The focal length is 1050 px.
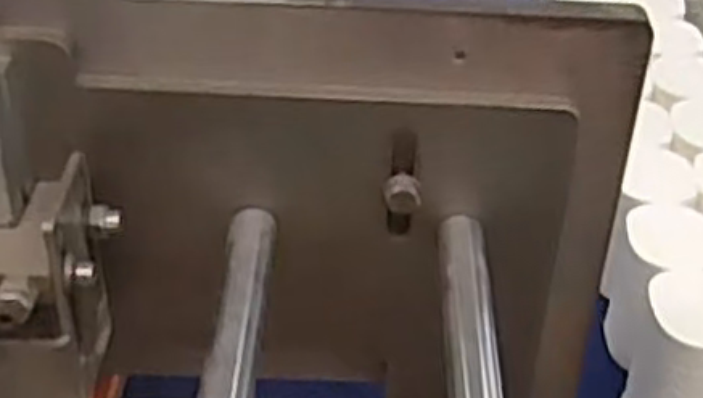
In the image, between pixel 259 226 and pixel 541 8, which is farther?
pixel 259 226

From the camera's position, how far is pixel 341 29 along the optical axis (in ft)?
1.713

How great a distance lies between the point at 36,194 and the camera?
55.0cm

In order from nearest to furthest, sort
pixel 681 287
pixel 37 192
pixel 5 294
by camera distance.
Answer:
pixel 5 294
pixel 37 192
pixel 681 287

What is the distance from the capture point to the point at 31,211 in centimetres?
54.2

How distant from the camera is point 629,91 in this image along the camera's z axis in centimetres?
53.6

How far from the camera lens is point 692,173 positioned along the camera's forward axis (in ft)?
3.216

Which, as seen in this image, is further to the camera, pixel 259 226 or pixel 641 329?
pixel 641 329

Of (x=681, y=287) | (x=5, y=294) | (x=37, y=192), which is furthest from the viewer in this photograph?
(x=681, y=287)

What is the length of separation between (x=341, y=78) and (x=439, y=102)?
52mm

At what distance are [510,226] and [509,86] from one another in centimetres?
8.4

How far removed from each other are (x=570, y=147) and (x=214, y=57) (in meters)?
0.189

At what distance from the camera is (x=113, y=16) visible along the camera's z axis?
0.518 metres

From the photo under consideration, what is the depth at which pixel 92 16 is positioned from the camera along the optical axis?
520 mm

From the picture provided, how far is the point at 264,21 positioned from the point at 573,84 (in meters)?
0.161

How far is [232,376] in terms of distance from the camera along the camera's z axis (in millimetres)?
476

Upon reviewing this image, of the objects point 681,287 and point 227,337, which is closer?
point 227,337

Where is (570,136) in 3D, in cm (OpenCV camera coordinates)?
(11.4, -3.3, 53.9)

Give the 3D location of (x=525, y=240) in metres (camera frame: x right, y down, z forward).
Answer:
(0.097, 0.023, 0.582)

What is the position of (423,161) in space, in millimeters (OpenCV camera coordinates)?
(38, -20, 550)

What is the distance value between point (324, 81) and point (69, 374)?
0.196 metres

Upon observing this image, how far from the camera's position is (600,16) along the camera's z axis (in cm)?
51.5

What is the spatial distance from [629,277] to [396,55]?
17.28 inches
